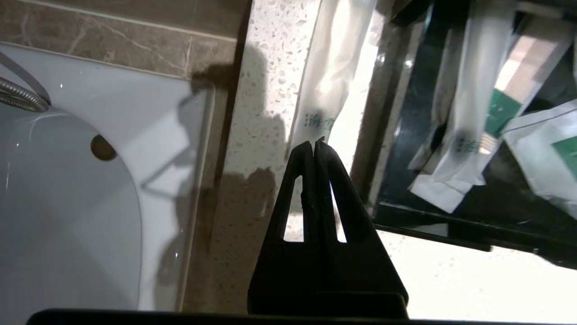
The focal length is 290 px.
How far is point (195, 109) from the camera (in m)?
0.46
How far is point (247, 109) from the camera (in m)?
0.23
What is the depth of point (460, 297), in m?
0.25
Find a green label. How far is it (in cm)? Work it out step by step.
Location: (503, 107)
Opposite edges: (486, 131), (509, 96)
Size in pixels = √((509 - 486)² + (131 - 96)²) = 42 px
Actual size ≈ 2.8 cm
Distance from the camera = focal length × actual size / size in pixels = 290 × 2.8 / 42 = 19.3 cm
